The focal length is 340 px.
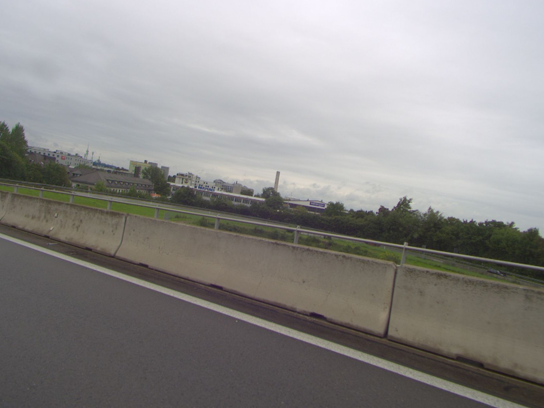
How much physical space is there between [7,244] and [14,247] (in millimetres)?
655

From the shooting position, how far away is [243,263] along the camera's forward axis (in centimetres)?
621

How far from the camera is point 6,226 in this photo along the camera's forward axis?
1056cm

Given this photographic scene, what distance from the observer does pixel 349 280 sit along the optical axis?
207 inches

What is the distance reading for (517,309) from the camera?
4278mm

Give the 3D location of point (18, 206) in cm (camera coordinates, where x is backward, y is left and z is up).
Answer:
(-1055, 796, -6)

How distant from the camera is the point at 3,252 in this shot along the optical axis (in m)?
7.02

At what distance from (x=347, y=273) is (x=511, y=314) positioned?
6.74ft

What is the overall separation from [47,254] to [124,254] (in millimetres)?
1586

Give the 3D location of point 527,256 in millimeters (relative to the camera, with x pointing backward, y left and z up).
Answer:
(-79817, -57933, -11478)

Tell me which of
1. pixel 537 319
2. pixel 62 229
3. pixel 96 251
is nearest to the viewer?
pixel 537 319

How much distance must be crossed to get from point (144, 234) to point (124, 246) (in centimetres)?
62

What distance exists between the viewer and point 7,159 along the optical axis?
76.8 m

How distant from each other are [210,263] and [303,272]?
193 cm

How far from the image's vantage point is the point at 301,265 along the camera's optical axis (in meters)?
5.65

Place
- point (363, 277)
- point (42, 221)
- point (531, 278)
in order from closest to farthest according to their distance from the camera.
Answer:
point (363, 277) → point (42, 221) → point (531, 278)

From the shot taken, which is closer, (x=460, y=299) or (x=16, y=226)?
(x=460, y=299)

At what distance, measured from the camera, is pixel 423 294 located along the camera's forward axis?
4.78 m

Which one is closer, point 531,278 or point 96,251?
point 96,251

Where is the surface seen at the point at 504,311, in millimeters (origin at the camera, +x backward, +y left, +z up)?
(-4320, -2868, -1283)

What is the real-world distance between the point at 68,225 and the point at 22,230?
2.20 meters

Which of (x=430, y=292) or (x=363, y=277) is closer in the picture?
(x=430, y=292)

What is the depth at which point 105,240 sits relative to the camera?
817 centimetres
